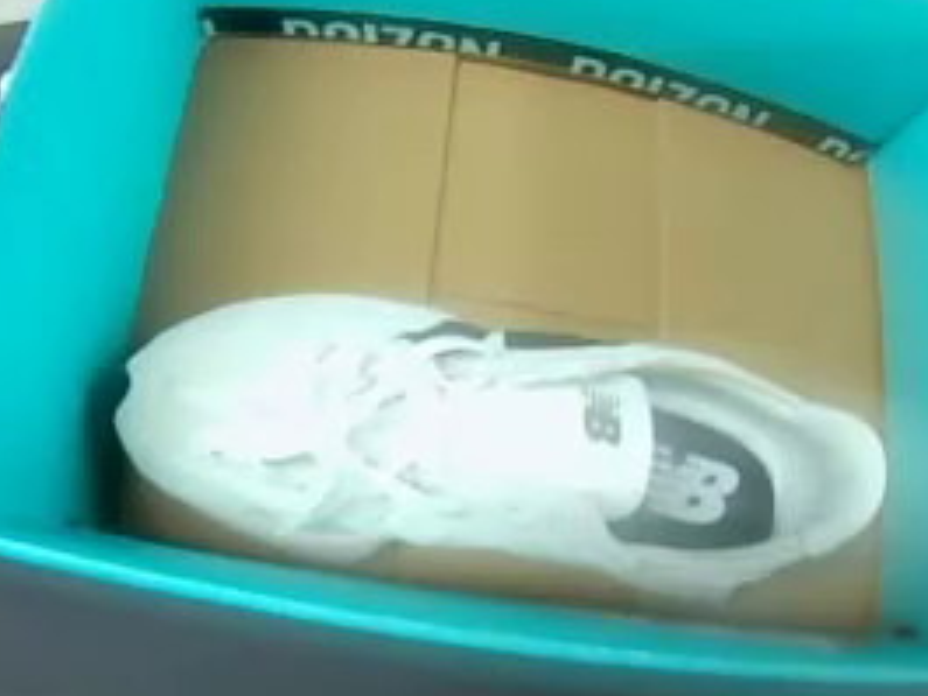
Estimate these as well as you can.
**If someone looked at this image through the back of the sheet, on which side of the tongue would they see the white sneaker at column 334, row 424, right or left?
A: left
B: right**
B

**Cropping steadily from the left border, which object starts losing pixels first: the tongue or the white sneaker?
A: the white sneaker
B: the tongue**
A

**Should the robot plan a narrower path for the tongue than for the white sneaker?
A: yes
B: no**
A

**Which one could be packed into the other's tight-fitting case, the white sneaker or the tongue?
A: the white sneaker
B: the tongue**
B

